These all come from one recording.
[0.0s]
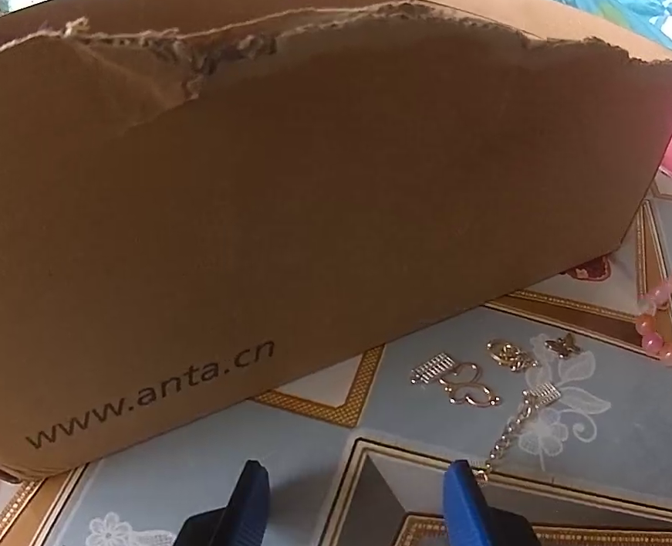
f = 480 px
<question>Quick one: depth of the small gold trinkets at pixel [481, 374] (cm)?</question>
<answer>Roughly 15.9cm from the viewpoint.</answer>
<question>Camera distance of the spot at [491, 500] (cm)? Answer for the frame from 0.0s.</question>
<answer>12.2cm or so.</answer>
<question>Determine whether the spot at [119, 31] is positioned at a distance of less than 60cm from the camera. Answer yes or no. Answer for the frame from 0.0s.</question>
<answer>Yes.</answer>
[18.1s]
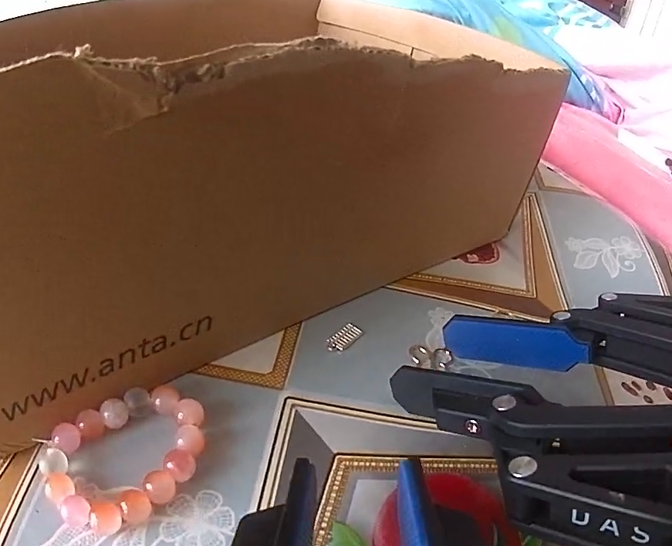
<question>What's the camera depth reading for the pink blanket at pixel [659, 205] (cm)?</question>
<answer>The camera is 35.2cm from the pink blanket at pixel [659, 205].</answer>
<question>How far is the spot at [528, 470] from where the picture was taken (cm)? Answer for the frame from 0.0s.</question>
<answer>The spot at [528, 470] sits about 13.0cm away.</answer>
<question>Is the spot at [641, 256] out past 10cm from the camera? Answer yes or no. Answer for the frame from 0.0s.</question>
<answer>Yes.</answer>
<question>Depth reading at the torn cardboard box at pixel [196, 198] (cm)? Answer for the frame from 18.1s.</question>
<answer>Roughly 12.6cm from the viewpoint.</answer>
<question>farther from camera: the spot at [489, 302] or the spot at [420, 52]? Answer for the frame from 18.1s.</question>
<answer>Looks like the spot at [420, 52].</answer>
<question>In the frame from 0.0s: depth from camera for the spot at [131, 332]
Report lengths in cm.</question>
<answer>Around 10.4cm.</answer>
